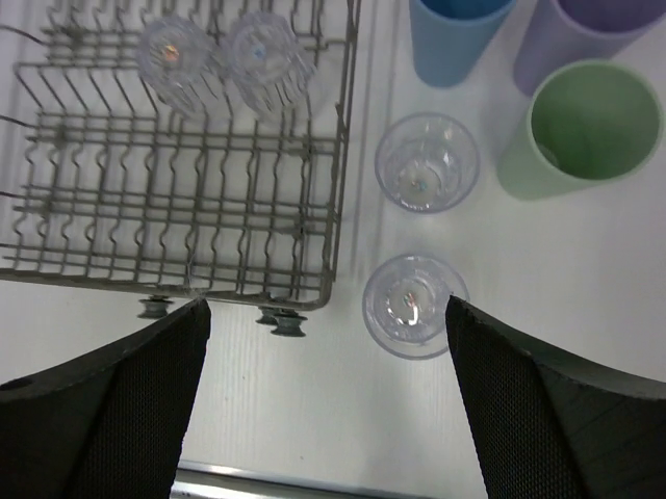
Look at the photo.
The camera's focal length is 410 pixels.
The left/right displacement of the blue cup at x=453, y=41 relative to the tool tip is 10 cm to the right.
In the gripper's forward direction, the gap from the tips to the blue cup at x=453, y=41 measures 25 cm.
